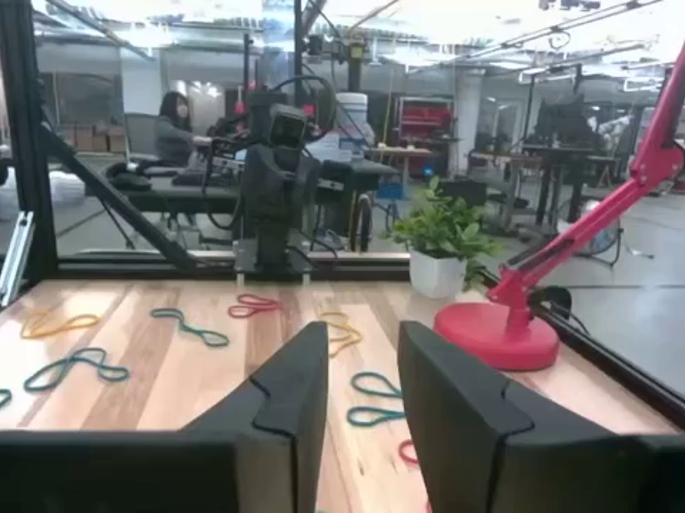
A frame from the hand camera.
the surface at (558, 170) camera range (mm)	4646
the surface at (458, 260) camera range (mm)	704
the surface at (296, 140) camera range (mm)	612
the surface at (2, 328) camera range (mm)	532
